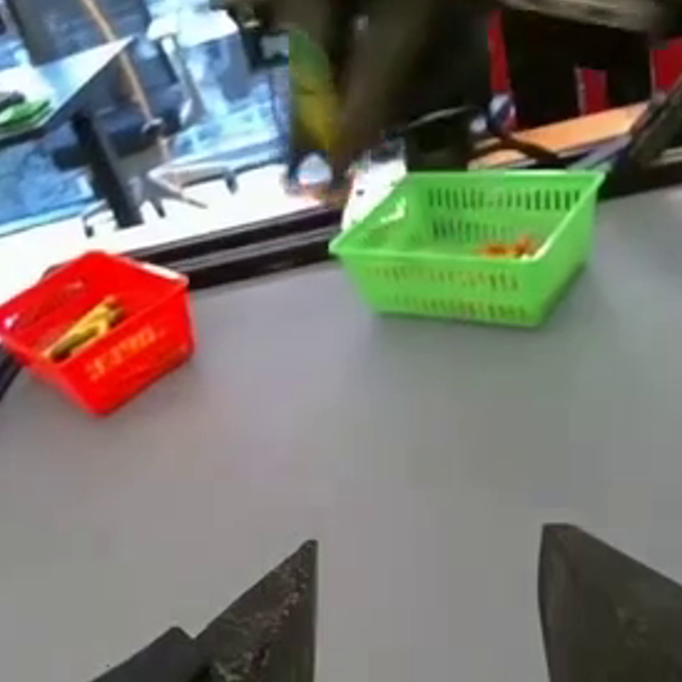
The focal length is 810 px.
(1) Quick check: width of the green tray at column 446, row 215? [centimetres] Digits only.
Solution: 17.0
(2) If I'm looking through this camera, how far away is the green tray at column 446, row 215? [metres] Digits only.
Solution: 0.602
